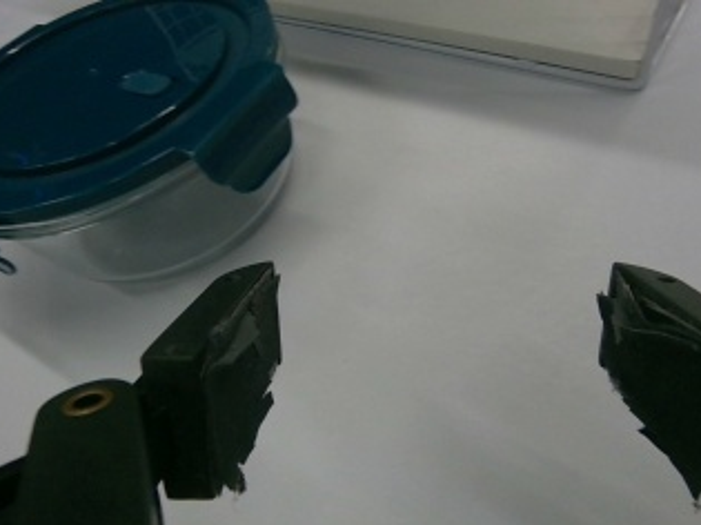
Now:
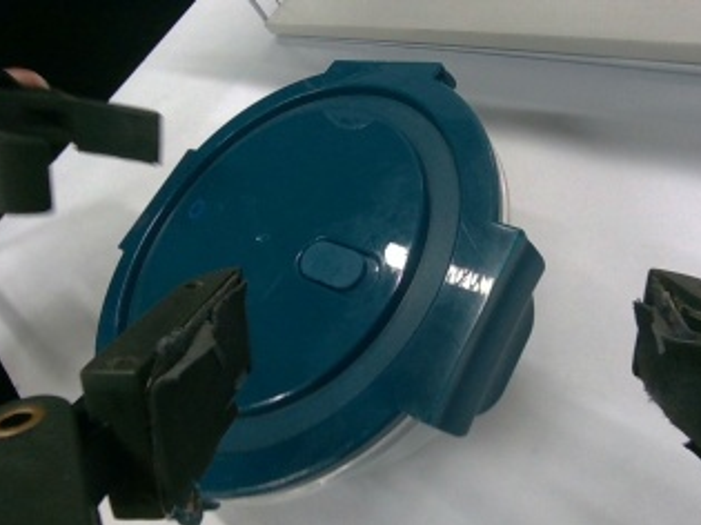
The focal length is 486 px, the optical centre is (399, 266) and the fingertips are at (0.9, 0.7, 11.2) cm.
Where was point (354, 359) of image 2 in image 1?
[145, 134]
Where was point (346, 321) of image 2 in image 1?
[146, 112]
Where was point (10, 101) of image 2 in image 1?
out of view
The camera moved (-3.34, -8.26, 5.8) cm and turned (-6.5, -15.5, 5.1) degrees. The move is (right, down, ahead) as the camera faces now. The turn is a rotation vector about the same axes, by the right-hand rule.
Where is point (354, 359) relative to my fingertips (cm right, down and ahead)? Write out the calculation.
Match in image 1: (145, 134)
Lens distortion: small
Corrected for the turn = (145, 134) rotated by (6.5, 15.5, -5.1) degrees = (277, 105)
Parallax in y = 105 − 359 = -254 px
Pixels from centre = 105 − 266 = -161 px
Depth = (focal length × move down − pixels from centre × move ahead) ÷ parallax = (486 × (-8.26) − (-161) × 5.8) ÷ (-254) = (-4014.36 − (-933.8)) ÷ (-254) = -3080.56 ÷ (-254) = 12.1 cm
Right of the camera = (x − centre x) × depth ÷ focal length = (354 − 399) × 12.1 ÷ 486 = -1.1 cm
Down from the camera = (y − centre y) × depth ÷ focal length = (359 − 266) × 12.1 ÷ 486 = 2.3 cm
Offset = (right, down, depth) − fingertips = (-1.1, 2.3, 12.1) − (0.9, 0.7, 11.2) = (-2.0, 1.6, 0.9) cm
Between the fingers? no
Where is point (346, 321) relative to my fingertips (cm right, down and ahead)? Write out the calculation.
Match in image 1: (146, 112)
Lens distortion: small
Corrected for the turn = (146, 112) rotated by (6.5, 15.5, -5.1) degrees = (276, 84)
Parallax in y = 84 − 321 = -237 px
Pixels from centre = 84 − 266 = -182 px
Depth = (focal length × move down − pixels from centre × move ahead) ÷ parallax = (486 × (-8.26) − (-182) × 5.8) ÷ (-237) = (-4014.36 − (-1055.6)) ÷ (-237) = -2958.76 ÷ (-237) = 12.5 cm
Right of the camera = (x − centre x) × depth ÷ focal length = (346 − 399) × 12.5 ÷ 486 = -1.4 cm
Down from the camera = (y − centre y) × depth ÷ focal length = (321 − 266) × 12.5 ÷ 486 = 1.4 cm
Offset = (right, down, depth) − fingertips = (-1.4, 1.4, 12.5) − (0.9, 0.7, 11.2) = (-2.3, 0.7, 1.3) cm
Between the fingers? maybe
